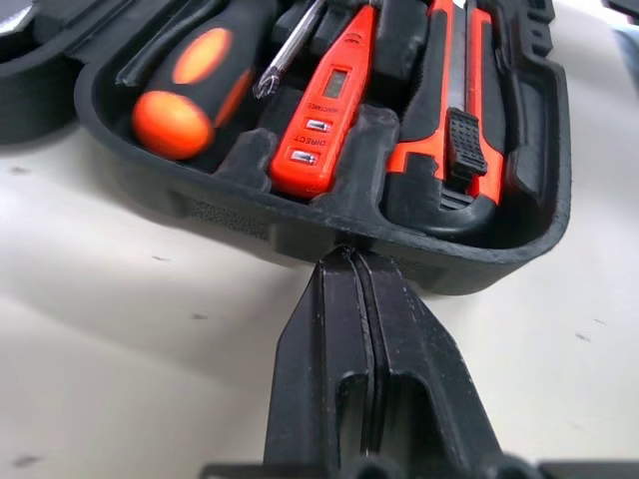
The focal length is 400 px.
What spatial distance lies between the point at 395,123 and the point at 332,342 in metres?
0.083

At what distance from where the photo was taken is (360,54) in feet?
0.456

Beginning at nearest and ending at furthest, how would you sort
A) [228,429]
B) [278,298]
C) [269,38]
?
1. [228,429]
2. [278,298]
3. [269,38]

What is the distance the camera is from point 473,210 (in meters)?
0.110

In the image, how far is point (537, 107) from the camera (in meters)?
0.137

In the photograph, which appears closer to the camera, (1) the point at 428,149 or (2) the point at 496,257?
(2) the point at 496,257

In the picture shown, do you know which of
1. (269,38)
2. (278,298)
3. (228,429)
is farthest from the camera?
(269,38)

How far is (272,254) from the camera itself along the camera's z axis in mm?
117

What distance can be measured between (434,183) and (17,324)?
111 millimetres

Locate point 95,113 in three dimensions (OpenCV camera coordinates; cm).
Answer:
(-5.7, -3.2, 9.9)

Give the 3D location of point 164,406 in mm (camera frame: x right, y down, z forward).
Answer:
(-35, 38, 89)

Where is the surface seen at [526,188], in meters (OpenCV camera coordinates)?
(0.060, -0.015, 0.113)

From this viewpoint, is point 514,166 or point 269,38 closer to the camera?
point 514,166

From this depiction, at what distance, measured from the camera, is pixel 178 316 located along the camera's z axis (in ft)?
0.328

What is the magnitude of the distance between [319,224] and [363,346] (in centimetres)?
3.9

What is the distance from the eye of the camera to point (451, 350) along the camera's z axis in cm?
6.4

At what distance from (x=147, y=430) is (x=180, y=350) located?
18 millimetres

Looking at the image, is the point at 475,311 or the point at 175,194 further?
the point at 475,311

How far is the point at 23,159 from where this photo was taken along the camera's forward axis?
115 mm

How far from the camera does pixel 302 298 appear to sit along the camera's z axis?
7.7 centimetres

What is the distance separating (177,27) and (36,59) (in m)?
0.045

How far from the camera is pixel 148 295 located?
0.101 meters

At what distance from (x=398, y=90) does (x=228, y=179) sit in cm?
7.6
